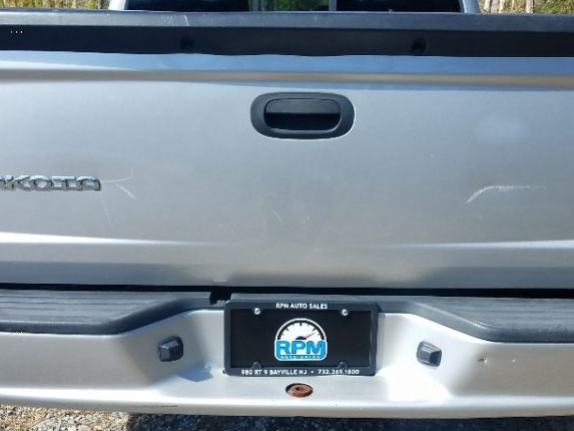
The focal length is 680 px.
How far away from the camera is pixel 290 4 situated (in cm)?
364

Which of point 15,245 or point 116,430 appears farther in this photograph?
point 116,430

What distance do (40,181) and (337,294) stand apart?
90 cm

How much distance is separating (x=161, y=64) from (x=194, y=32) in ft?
0.41

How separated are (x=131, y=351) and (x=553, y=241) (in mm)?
1221

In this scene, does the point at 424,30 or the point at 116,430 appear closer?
the point at 424,30

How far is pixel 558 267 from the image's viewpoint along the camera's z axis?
195cm

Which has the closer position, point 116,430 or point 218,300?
point 218,300

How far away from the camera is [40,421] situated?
2.97 m

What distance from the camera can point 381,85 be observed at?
1854 millimetres

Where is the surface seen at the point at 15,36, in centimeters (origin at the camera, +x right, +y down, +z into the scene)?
(-74, -49, 185)

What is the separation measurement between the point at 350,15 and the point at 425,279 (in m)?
0.78

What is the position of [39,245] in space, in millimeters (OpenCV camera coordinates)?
(-704, 83, 1936)

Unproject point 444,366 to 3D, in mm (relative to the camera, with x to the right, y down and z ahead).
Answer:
(441, 422, 1914)

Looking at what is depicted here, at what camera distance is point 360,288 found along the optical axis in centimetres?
202

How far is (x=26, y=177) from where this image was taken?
188 cm

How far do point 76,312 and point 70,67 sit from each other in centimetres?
68

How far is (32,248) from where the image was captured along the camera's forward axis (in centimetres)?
194

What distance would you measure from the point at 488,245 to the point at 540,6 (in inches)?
1153

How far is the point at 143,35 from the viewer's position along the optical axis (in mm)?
1834

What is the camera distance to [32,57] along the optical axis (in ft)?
6.06
